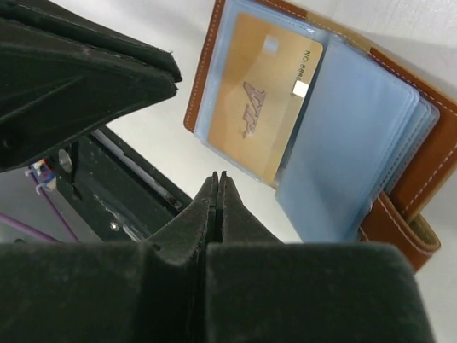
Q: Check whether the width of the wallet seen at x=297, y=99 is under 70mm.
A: no
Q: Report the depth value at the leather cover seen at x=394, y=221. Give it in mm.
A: 120mm
